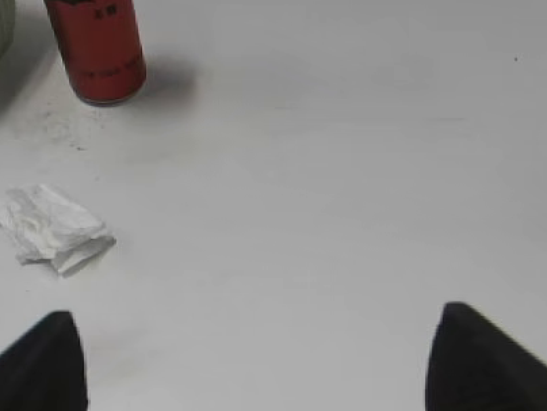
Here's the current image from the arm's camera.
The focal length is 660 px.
**Measure the sideways offset of the red can from the jaws. I need it in inches. Round it. Number only. Positive means right.**
-4

**How far does the hand have to reach forward to get level with the red can (inches)? Round it. Number only.**
13

